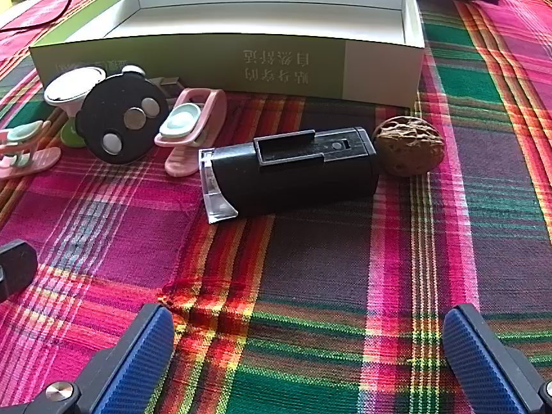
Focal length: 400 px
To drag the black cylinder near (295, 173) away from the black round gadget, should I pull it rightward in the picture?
Yes.
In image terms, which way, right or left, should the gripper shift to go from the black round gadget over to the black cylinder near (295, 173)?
Right.
